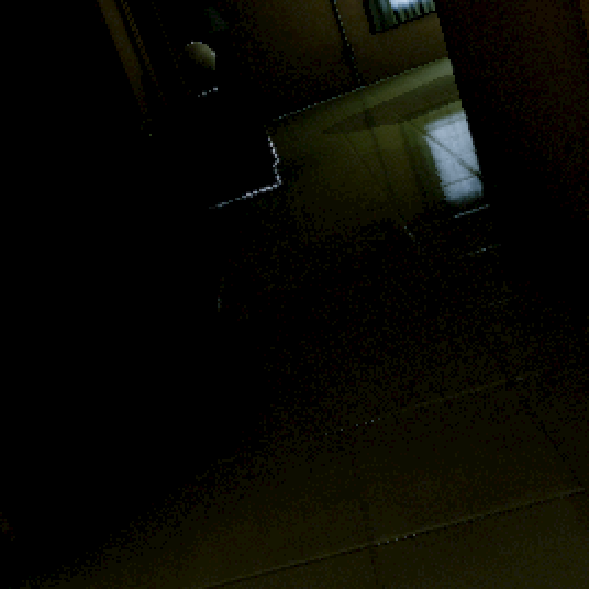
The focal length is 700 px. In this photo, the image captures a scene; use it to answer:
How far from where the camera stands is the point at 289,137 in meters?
7.08

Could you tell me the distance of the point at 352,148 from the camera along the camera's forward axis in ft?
18.5

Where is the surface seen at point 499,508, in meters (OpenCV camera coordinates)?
(0.46, 0.49, 1.73)

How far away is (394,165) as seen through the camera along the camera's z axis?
475 centimetres

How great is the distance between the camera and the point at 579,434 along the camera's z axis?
188 cm

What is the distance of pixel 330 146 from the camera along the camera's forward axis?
6.00 meters

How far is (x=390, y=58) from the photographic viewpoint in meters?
8.40

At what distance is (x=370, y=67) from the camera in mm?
8418

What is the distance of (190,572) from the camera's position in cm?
184

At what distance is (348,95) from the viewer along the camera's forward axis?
8.27 m

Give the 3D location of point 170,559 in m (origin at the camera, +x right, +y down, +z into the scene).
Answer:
(-0.34, 0.70, 1.91)

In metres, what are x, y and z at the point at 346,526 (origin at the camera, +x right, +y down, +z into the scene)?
(0.12, 0.57, 1.83)
